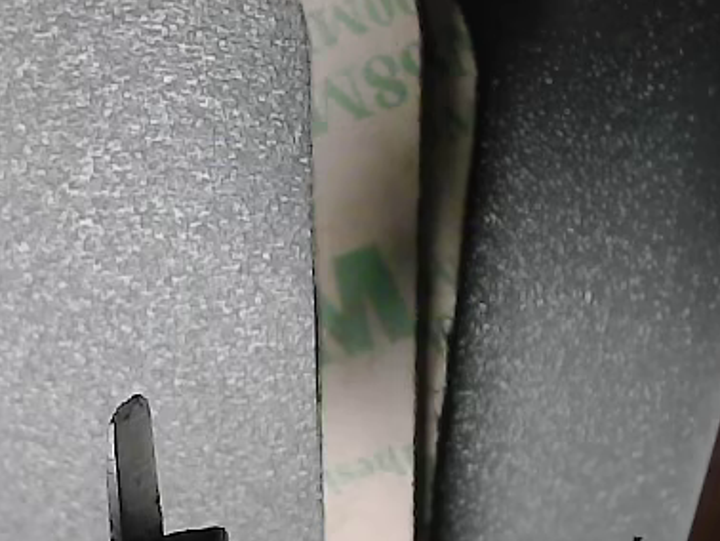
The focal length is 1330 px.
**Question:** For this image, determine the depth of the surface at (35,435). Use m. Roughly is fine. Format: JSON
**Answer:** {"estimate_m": 0.17}

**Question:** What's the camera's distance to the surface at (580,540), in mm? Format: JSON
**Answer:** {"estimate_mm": 172}

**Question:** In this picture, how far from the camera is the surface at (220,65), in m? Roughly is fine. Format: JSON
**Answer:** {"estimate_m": 0.14}

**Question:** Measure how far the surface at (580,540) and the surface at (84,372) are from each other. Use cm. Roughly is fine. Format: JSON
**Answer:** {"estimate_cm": 7}

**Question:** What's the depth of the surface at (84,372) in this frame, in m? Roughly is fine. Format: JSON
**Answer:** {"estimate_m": 0.16}

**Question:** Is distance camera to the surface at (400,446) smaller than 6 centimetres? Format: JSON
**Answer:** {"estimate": false}

